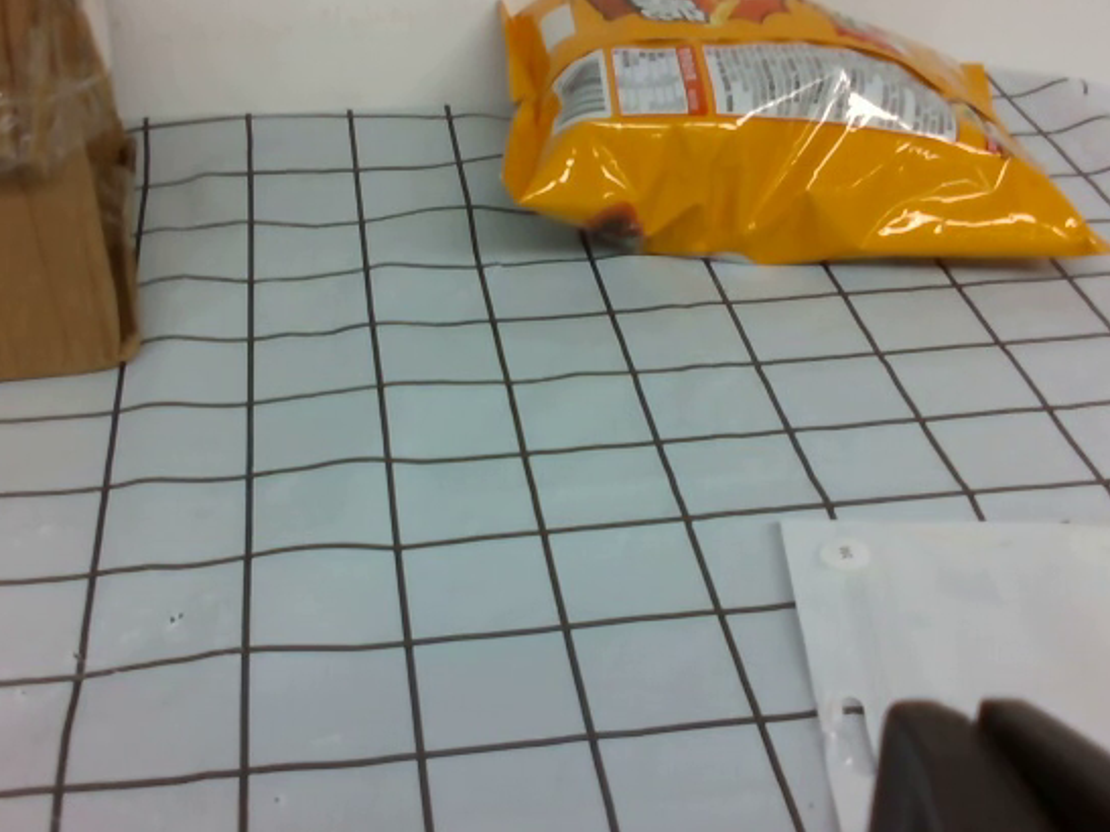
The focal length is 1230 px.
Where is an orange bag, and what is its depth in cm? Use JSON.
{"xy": [766, 122], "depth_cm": 50.5}
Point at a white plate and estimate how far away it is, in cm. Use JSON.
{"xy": [968, 599], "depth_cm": 40.2}
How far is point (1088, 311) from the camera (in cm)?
53.2
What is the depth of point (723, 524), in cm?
42.5
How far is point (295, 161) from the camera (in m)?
0.606
